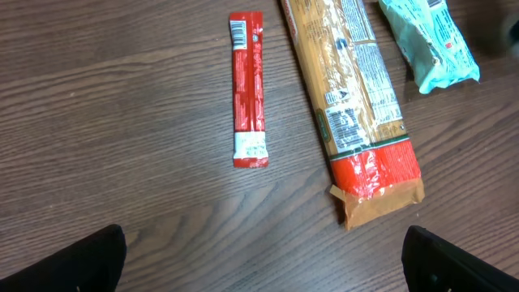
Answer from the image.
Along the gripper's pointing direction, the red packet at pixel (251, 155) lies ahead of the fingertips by 15 centimeters.
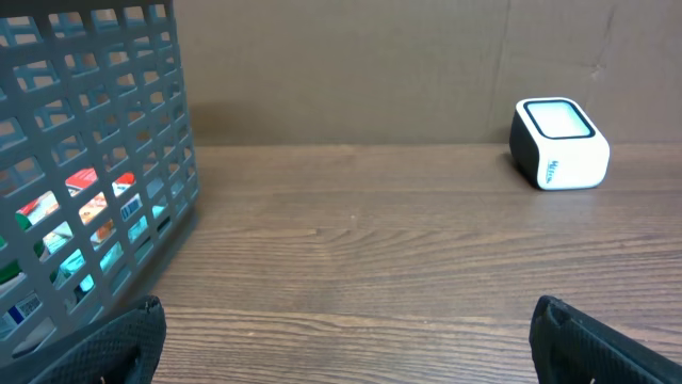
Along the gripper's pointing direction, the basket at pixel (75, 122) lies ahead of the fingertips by 16 centimeters.
